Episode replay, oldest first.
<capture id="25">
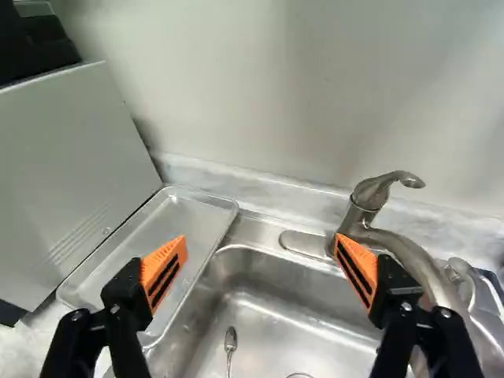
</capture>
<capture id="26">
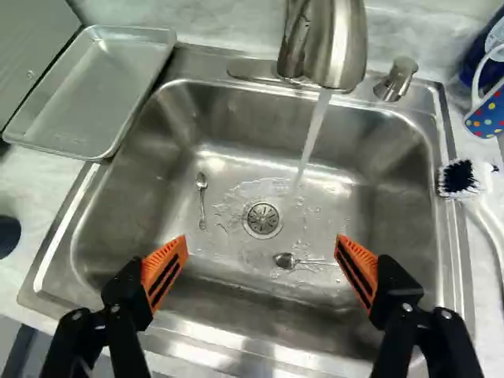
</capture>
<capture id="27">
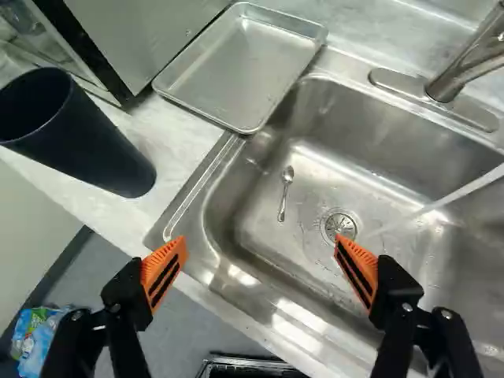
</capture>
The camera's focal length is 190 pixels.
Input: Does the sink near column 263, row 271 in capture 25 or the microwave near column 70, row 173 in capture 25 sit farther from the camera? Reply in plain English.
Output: Looks like the sink.
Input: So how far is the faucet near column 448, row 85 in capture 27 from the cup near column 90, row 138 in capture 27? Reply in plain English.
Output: About 52.0 centimeters.
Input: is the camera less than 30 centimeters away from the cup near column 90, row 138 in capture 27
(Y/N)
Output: Y.
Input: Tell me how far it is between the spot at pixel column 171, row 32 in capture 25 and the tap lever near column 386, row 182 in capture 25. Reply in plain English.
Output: It comes to 41.8 centimeters.
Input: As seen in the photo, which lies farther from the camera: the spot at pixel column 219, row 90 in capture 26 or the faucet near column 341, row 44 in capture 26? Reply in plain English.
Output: That's the spot at pixel column 219, row 90 in capture 26.
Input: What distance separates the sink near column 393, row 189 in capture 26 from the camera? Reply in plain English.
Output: The camera is 36.9 centimeters from the sink near column 393, row 189 in capture 26.
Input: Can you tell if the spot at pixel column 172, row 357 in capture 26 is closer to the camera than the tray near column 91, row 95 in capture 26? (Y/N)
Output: Y.
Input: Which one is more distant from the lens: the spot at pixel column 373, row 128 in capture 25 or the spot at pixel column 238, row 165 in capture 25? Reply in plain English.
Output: The farther one is the spot at pixel column 238, row 165 in capture 25.
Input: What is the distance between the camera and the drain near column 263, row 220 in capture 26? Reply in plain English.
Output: Roughly 49.3 centimeters from the viewpoint.
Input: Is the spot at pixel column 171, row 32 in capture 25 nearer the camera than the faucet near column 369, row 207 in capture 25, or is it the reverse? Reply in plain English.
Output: The faucet near column 369, row 207 in capture 25 is closer to the camera.
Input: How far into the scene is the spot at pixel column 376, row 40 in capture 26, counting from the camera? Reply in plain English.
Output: Somewhere near 34.4 centimeters.
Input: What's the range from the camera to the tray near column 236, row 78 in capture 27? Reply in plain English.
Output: Roughly 37.3 centimeters from the viewpoint.
